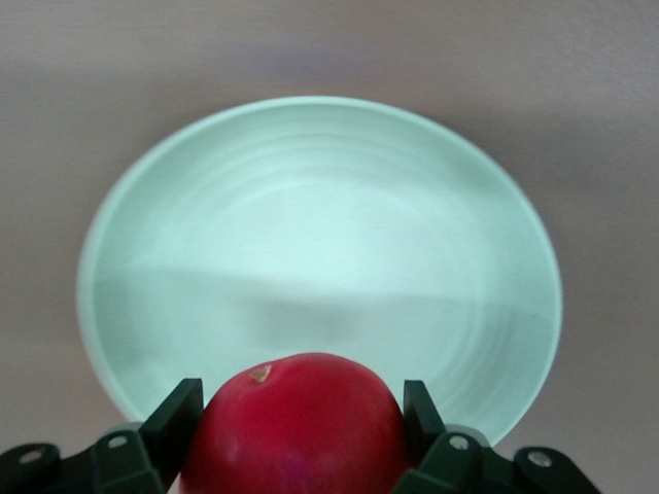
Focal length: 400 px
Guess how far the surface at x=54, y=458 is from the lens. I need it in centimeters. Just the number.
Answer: 10.1
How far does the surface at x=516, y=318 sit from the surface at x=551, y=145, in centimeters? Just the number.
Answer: 8.6
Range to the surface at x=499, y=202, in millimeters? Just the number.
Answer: 181
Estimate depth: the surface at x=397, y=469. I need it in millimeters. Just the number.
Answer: 119
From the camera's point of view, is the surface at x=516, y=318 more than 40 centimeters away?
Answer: no
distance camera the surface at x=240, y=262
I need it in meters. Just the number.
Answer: 0.206
